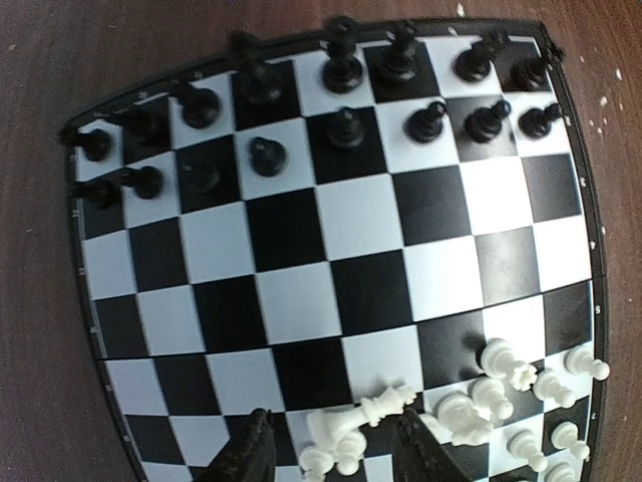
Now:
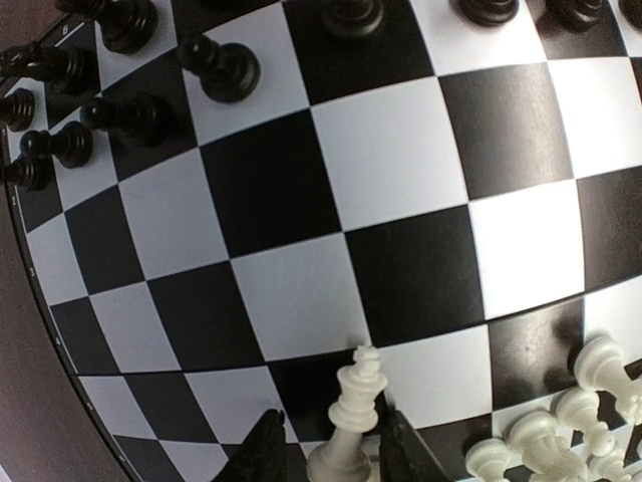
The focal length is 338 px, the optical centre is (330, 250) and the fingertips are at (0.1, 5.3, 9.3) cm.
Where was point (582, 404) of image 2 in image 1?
[488, 386]
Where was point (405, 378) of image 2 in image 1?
[361, 360]
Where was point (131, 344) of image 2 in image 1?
[166, 332]
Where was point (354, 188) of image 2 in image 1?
[337, 235]
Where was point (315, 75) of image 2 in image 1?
[321, 167]
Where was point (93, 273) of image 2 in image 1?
[144, 276]
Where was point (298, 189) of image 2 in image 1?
[303, 233]
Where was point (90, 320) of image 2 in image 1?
[132, 313]
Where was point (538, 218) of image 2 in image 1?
[448, 259]
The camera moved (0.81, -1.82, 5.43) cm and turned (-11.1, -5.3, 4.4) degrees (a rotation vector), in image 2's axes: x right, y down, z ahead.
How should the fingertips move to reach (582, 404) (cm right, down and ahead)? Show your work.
In image 1: (488, 386)
Lens distortion: too large to triangulate
Estimated depth ≈ 7.7 cm
Right of the camera ≈ 7.8 cm
Down from the camera ≈ 4.7 cm
From the fingertips = (right, down, depth) - fingertips = (7.8, 4.7, 7.7) - (0.1, 5.3, 9.3) = (7.7, -0.6, -1.6) cm
Would closing now pinch that exact spot? no
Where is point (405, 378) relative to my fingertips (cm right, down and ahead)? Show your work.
In image 1: (361, 360)
Lens distortion: small
Without the rotation = (361, 360) rotated by (11.1, 5.3, -4.4) degrees = (397, 288)
Parallax in y = 288 - 378 = -90 px
Pixels from centre = 288 - 250 = 38 px
Depth = (focal length · move down - pixels from centre · move ahead) / parallax = (338 · (-1.82) - 38 · 5.43) / (-90) = (-615.16 - 206.34) / (-90) = -821.5 / (-90) = 9.1 cm
Right of the camera ≈ 2.2 cm
Down from the camera ≈ 3.7 cm
From the fingertips = (right, down, depth) - fingertips = (2.2, 3.7, 9.1) - (0.1, 5.3, 9.3) = (2.1, -1.6, -0.2) cm
Would closing now pinch that exact spot? maybe
